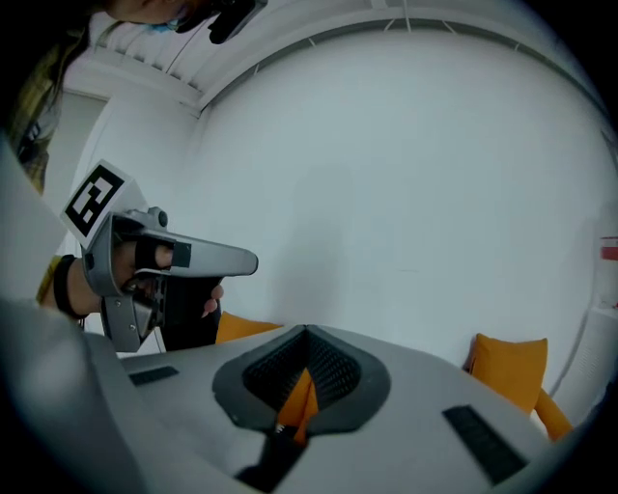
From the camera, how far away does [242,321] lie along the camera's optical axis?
568 millimetres

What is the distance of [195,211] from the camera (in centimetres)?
92.8

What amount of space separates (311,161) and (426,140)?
1.376 feet

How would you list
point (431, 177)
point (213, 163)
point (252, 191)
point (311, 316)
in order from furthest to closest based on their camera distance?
point (213, 163), point (252, 191), point (311, 316), point (431, 177)

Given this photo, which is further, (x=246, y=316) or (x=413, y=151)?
(x=246, y=316)

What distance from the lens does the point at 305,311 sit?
21.04 inches

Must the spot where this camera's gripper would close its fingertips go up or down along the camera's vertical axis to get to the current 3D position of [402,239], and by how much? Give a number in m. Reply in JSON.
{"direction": "up", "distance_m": 0.083}

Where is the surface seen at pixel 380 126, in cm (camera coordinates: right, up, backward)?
(25.3, 43.8, -39.6)

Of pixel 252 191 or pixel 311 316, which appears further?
pixel 252 191

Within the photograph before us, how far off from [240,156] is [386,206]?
808 millimetres

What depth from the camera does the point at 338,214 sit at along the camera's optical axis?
0.475 m

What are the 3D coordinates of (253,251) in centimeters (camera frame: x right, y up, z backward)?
(-25.9, -0.8, -64.3)

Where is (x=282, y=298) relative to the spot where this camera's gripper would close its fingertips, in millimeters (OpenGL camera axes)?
(-106, -149, -471)

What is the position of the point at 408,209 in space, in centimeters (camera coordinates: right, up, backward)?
(29.6, 11.9, -37.7)

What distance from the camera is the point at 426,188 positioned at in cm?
35.0

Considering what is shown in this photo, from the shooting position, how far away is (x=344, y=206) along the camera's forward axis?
0.466 metres

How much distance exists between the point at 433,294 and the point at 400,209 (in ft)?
0.899

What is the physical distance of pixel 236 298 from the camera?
0.703 m

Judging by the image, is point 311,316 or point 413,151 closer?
point 413,151

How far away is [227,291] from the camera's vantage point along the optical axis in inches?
28.93

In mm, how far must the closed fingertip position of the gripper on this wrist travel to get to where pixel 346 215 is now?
414

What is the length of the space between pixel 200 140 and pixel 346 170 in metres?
1.507

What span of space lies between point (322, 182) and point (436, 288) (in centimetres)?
51.0

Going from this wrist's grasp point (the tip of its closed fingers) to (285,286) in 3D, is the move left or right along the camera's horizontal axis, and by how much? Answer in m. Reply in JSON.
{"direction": "left", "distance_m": 0.091}

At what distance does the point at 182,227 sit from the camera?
1039 millimetres

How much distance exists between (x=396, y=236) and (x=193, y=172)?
5.070 ft

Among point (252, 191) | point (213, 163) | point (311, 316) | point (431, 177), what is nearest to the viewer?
point (431, 177)
